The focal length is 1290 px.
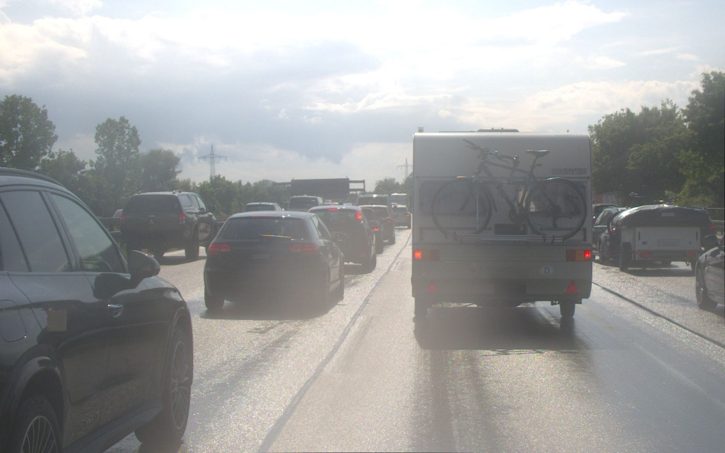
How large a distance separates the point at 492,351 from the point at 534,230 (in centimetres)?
216

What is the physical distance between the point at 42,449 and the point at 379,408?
4470 millimetres

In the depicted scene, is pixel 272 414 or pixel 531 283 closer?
pixel 272 414

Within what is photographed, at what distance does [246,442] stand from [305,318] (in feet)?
29.2

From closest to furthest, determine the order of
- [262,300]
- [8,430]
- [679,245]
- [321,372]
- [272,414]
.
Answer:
[8,430] < [272,414] < [321,372] < [262,300] < [679,245]

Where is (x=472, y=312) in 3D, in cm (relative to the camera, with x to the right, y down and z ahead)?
(131, 105, 1512)

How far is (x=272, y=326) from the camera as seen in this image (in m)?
16.1

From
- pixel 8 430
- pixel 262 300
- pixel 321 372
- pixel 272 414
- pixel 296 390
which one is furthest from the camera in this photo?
pixel 262 300

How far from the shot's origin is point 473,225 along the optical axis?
15139 mm

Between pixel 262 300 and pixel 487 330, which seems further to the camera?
pixel 262 300

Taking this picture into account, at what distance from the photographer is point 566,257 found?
49.3 feet

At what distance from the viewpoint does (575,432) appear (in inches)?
339

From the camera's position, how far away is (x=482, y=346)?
13979mm

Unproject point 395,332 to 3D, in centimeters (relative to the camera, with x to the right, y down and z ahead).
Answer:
(43, 131, 1533)

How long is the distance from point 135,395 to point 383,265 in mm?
22138

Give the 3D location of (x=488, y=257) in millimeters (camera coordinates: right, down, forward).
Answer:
(1498, 407, 15065)

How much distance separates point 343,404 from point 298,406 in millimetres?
335

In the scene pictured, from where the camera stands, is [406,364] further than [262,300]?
No

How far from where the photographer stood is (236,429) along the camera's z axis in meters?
8.66

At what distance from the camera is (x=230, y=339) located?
1438 centimetres

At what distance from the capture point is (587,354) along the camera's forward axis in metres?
15.1

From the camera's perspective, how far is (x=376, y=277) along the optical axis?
86.9 feet

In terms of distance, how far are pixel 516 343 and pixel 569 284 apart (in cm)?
119
